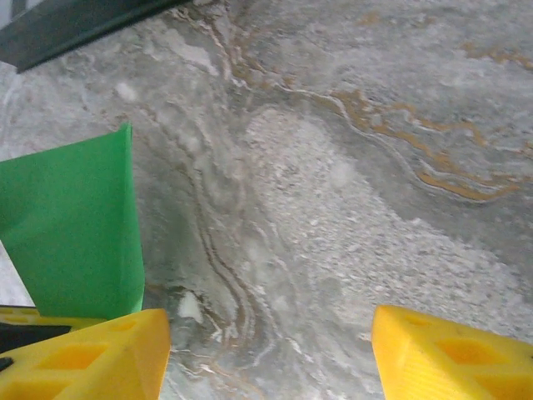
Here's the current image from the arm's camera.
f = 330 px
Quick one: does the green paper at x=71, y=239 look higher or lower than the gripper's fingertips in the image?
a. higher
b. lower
a

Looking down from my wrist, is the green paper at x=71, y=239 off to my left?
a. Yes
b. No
a

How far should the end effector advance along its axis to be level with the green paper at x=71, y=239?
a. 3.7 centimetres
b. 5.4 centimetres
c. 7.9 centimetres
c

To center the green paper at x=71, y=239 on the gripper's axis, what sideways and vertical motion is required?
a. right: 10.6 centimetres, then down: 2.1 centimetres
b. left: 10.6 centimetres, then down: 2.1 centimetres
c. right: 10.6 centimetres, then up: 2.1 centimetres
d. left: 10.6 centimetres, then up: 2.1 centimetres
b

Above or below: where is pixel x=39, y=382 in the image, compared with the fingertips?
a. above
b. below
b

